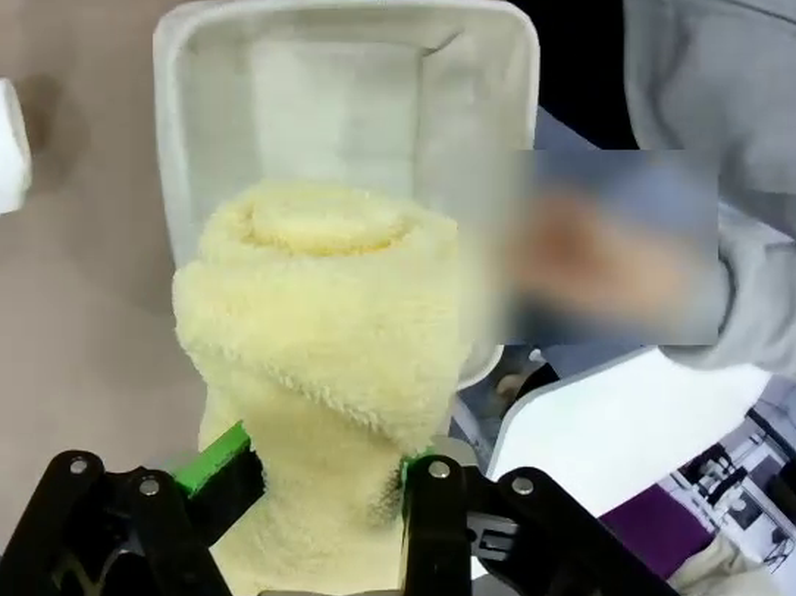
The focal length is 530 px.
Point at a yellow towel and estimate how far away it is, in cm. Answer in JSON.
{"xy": [322, 301], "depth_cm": 10.7}
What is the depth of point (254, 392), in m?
0.11
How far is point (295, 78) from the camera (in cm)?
36.9
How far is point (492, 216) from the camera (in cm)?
39.4
